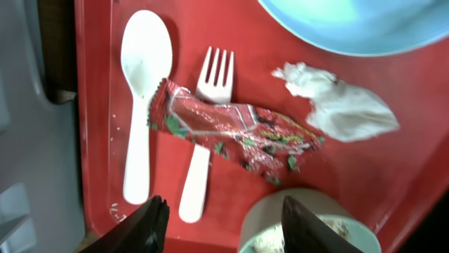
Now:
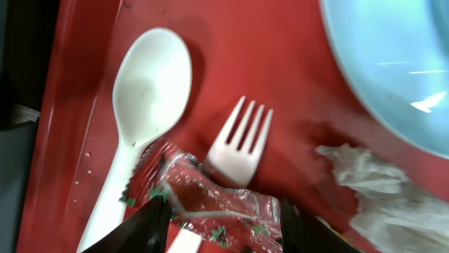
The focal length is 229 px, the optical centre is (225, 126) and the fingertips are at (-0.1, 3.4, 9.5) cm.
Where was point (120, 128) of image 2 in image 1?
[131, 87]
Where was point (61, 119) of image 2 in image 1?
[91, 91]
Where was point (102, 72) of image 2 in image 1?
[110, 52]
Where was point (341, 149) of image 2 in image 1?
[285, 67]
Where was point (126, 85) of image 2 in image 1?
[129, 56]
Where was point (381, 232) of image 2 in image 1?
[327, 121]
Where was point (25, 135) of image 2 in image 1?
[70, 109]
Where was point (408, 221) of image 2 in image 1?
[341, 108]
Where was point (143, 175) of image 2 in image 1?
[157, 108]
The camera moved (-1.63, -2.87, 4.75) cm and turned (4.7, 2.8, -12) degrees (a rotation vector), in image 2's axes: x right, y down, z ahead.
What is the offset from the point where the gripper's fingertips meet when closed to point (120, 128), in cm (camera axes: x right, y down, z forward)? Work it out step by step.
Same point in image 1: (131, 87)
Lens distortion: small
Corrected for the turn = (131, 87) rotated by (-4.7, -2.8, 12) degrees = (128, 85)
Disparity in y = 85 - 128 = -43 px
Pixels from centre = 85 - 126 = -41 px
Depth = (focal length × move down - pixels from centre × move ahead) / disparity = (229 × (-2.87) - (-41) × 4.75) / (-43) = (-657.23 - (-194.75)) / (-43) = -462.48 / (-43) = 10.8 cm
Right of the camera = (x - centre x) × depth / focal length = (120 - 225) × 10.8 / 229 = -5.0 cm
Down from the camera = (y - centre y) × depth / focal length = (128 - 126) × 10.8 / 229 = 0.1 cm
Offset = (right, down, depth) - fingertips = (-5.0, 0.1, 10.8) - (-0.1, 3.4, 9.5) = (-4.9, -3.3, 1.3) cm
Would the fingertips close on that exact spot? no
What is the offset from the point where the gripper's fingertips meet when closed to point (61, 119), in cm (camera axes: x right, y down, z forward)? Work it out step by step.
Same point in image 1: (91, 91)
Lens distortion: small
Corrected for the turn = (91, 91) rotated by (-4.7, -2.8, 12) degrees = (86, 81)
Disparity in y = 81 - 119 = -38 px
Pixels from centre = 81 - 126 = -45 px
Depth = (focal length × move down - pixels from centre × move ahead) / disparity = (229 × (-2.87) - (-45) × 4.75) / (-38) = (-657.23 - (-213.75)) / (-38) = -443.48 / (-38) = 11.7 cm
Right of the camera = (x - centre x) × depth / focal length = (61 - 225) × 11.7 / 229 = -8.4 cm
Down from the camera = (y - centre y) × depth / focal length = (119 - 126) × 11.7 / 229 = -0.4 cm
Offset = (right, down, depth) - fingertips = (-8.4, -0.4, 11.7) - (-0.1, 3.4, 9.5) = (-8.3, -3.8, 2.2) cm
Would the fingertips close on that exact spot? no
